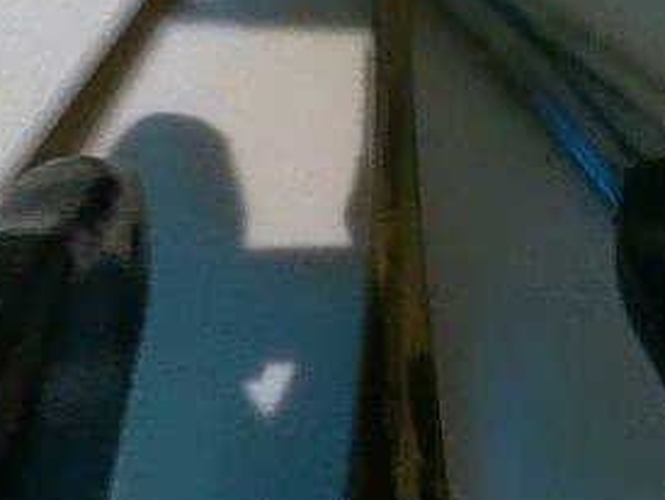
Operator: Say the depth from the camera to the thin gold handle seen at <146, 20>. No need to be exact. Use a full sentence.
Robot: The estimated depth of the thin gold handle seen at <146, 20> from the camera is 12 cm.
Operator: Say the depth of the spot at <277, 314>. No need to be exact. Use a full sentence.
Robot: The estimated depth of the spot at <277, 314> from the camera is 12 cm.
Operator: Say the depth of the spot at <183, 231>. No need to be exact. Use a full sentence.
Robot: The estimated depth of the spot at <183, 231> from the camera is 12 cm.
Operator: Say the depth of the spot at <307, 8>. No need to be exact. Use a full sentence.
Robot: The estimated depth of the spot at <307, 8> from the camera is 12 cm.
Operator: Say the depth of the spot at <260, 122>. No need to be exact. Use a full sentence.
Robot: The estimated depth of the spot at <260, 122> from the camera is 12 cm.
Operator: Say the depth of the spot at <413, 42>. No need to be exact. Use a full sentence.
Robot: The estimated depth of the spot at <413, 42> from the camera is 12 cm.
